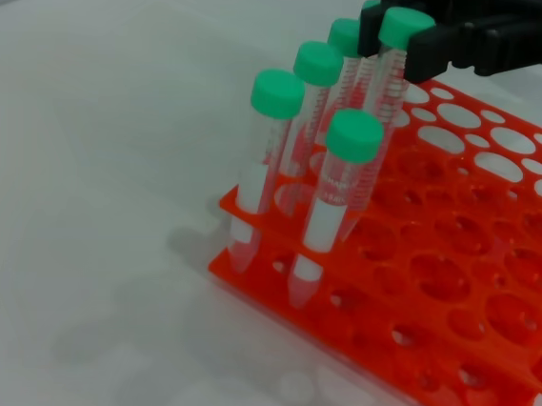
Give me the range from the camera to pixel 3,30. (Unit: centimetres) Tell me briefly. In this image, the depth of pixel 3,30 is roughly 43.5 centimetres.
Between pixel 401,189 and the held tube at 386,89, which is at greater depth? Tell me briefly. Looking at pixel 401,189 and the held tube at 386,89, the one further back is pixel 401,189.
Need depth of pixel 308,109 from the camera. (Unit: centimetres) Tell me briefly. The depth of pixel 308,109 is 26.2 centimetres.
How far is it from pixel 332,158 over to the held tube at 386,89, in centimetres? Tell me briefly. Pixel 332,158 and the held tube at 386,89 are 6.1 centimetres apart.
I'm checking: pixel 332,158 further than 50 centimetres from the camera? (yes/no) no
